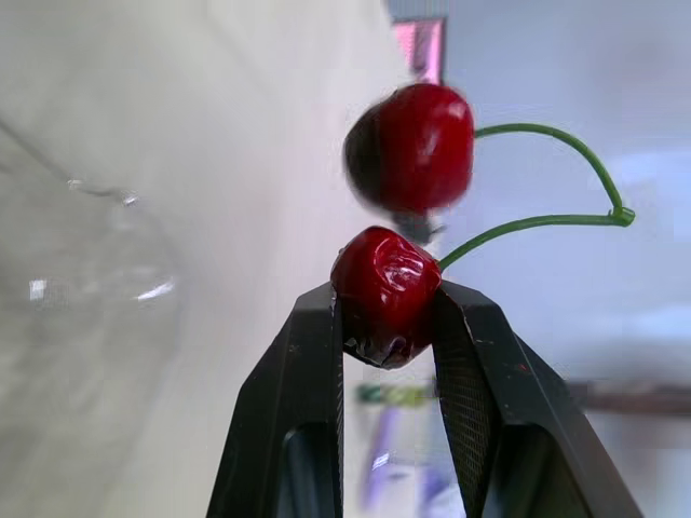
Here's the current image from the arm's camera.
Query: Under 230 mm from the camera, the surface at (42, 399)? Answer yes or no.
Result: yes
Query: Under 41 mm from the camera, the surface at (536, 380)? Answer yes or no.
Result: no
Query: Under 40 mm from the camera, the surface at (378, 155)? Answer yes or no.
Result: no
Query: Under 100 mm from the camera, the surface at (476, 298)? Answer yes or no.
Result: yes
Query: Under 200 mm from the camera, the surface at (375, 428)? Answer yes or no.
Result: no
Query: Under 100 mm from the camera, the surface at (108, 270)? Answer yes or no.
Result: no
